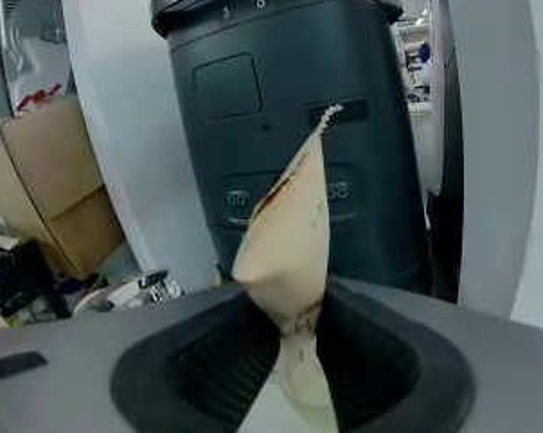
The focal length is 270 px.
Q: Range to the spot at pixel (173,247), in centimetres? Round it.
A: The depth is 86cm.
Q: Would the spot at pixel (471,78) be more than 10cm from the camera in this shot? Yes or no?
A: yes
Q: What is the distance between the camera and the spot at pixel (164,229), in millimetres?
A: It's roughly 825mm from the lens.
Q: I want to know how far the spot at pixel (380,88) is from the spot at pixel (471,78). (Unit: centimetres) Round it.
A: I'd say 22cm.
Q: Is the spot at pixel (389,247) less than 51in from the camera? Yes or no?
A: yes
